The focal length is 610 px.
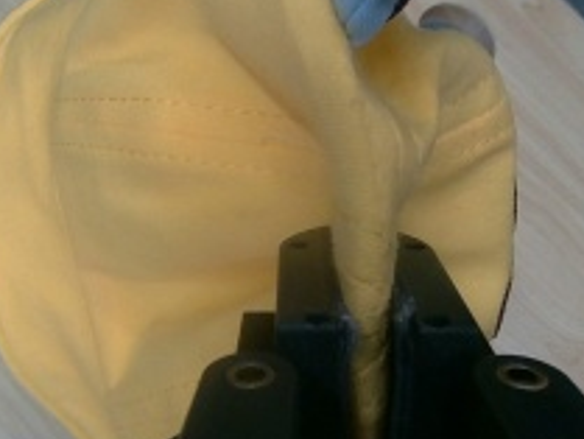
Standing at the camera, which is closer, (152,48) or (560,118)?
(152,48)

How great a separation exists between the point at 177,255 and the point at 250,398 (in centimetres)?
7.8

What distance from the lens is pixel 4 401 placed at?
0.249 m

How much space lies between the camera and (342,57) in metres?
0.088

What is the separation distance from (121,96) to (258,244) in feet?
0.150

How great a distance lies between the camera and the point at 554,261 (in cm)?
33.2

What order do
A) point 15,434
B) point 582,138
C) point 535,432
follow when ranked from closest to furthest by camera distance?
point 535,432
point 15,434
point 582,138

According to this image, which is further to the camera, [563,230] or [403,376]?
[563,230]

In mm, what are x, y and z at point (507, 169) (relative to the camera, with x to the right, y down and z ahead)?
(51, -12, 145)

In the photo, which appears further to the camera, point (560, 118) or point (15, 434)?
point (560, 118)

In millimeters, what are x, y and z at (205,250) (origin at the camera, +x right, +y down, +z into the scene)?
(-20, 7, 138)

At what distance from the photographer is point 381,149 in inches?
3.46

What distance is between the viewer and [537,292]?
324mm

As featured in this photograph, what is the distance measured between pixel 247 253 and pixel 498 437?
8.0 centimetres

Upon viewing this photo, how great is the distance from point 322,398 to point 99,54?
4.00 inches

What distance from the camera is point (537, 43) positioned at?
381mm

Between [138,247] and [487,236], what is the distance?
3.29 inches

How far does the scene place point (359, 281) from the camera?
88mm

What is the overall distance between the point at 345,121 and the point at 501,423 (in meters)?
0.045

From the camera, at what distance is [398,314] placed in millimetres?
83

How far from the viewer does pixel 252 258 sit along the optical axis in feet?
0.445

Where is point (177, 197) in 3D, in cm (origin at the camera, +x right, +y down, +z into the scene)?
(-2.5, -0.5, 13.5)

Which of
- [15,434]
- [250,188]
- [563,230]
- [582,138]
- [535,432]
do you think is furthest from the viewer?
[582,138]
